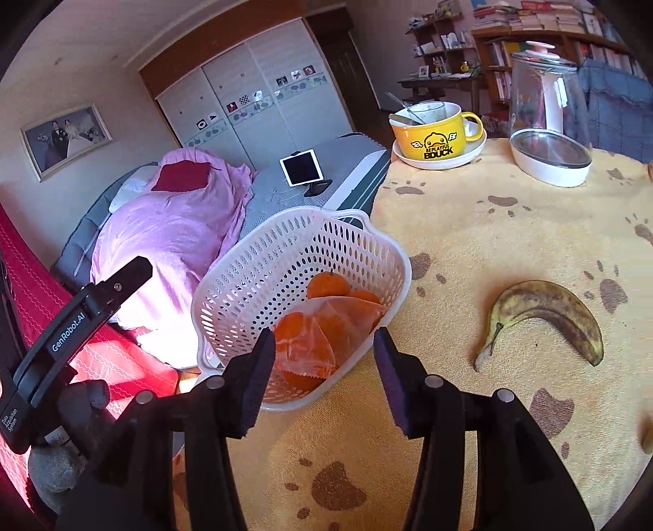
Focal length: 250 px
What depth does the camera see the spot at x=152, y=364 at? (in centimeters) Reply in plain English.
Roughly 109 centimeters.
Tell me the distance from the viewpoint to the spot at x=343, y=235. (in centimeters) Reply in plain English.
23 centimeters or so.
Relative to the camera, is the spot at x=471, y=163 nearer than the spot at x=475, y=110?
Yes.
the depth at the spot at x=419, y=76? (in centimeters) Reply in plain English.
Roughly 197 centimeters.
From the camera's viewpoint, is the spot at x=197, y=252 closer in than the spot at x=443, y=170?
No.
